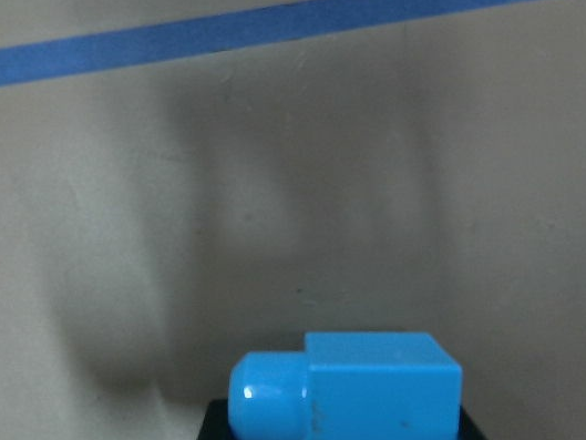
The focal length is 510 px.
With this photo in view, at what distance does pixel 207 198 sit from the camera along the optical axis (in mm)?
150

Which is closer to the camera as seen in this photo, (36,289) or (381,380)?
(381,380)

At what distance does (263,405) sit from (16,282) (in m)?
0.08

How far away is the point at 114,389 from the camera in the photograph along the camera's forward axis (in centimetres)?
15.1

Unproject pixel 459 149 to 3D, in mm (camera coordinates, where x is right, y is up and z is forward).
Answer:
(50, 21, 155)

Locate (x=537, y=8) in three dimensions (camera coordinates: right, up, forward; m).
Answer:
(0.073, 0.063, 0.155)

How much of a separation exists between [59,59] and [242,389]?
4.00 inches

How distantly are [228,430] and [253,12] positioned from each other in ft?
0.38

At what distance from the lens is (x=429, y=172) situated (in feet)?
0.51

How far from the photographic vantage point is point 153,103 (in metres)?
0.15

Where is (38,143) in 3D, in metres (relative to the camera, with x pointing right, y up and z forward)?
(-0.071, 0.021, 0.144)

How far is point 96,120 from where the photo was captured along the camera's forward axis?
145mm

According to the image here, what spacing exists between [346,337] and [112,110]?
0.09 meters

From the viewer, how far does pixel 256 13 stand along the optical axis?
0.15 meters

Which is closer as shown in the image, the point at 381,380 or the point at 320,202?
the point at 381,380

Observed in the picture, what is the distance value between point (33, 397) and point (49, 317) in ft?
0.08

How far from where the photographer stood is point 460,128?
0.15 metres

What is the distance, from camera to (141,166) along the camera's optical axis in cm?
14.7

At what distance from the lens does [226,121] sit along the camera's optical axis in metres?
0.15

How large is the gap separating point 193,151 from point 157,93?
0.061 feet

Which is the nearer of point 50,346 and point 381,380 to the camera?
point 381,380
